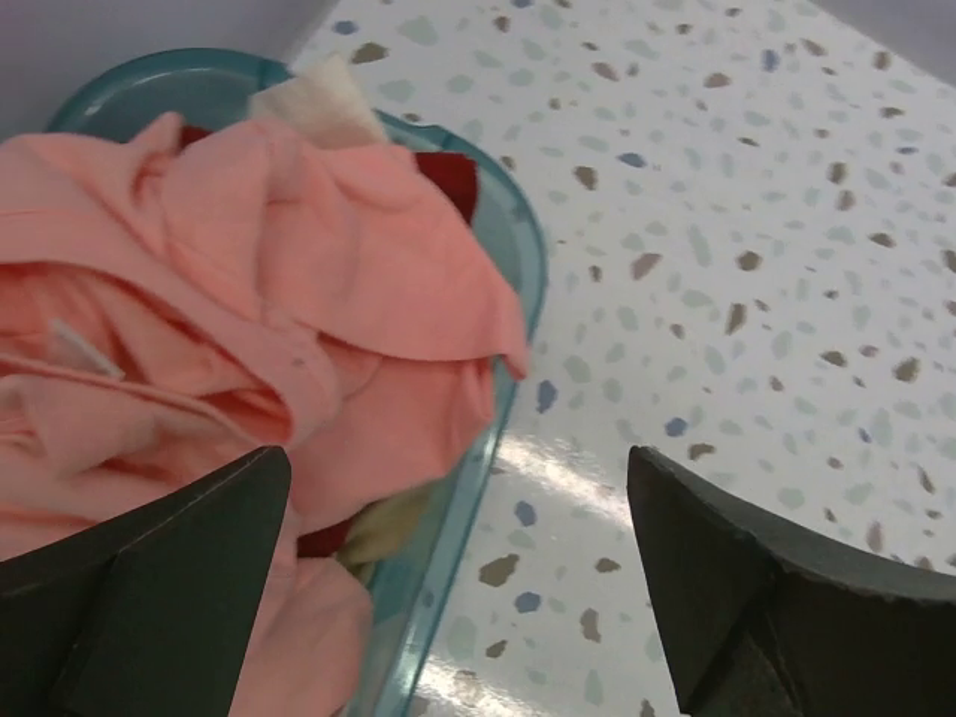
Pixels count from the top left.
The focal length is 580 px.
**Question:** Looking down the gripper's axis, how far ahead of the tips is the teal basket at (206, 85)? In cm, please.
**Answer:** ~22 centimeters

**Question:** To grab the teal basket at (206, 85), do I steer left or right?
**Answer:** left

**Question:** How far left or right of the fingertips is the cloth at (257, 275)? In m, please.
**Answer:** 0.08 meters left

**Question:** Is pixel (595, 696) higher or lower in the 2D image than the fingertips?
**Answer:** lower

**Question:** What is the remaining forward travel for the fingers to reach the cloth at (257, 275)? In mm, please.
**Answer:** ~86 millimeters

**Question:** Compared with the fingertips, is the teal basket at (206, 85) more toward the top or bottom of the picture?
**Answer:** top

